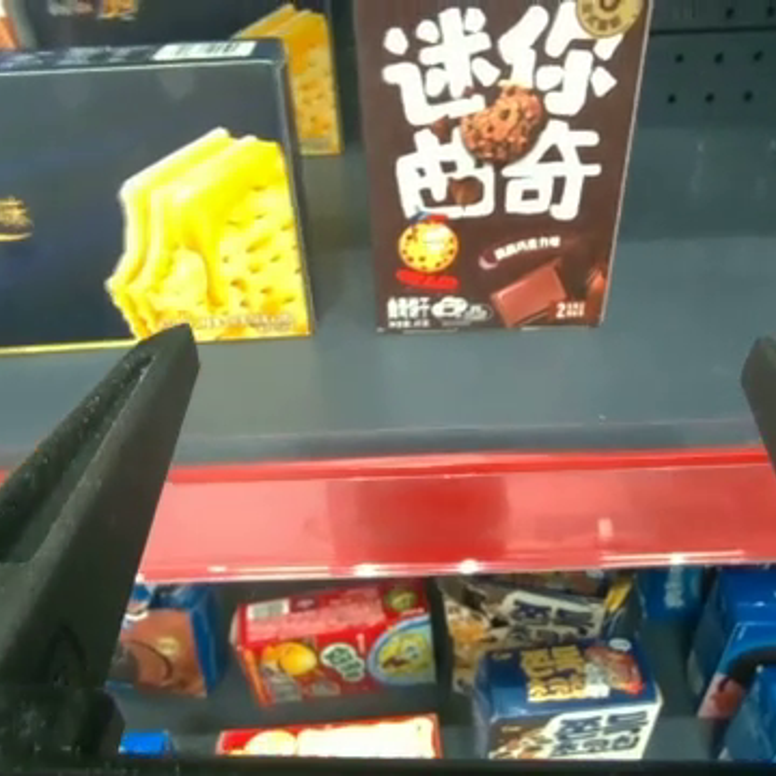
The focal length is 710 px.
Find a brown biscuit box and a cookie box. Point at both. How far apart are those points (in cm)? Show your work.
Brown biscuit box: pixel (496, 78), depth ≈ 22.2 cm
Cookie box: pixel (330, 643), depth ≈ 56.7 cm
Difference in the image plane ≈ 31.4 cm
Depth difference = 56.7 - 22.2 = 34.5 cm
Distance = √(difference in the image plane² + depth difference²) = √(31.4² + 34.5²) = 46.6 cm
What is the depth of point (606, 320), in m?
0.29
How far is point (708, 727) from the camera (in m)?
0.58
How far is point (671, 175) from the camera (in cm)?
40.6
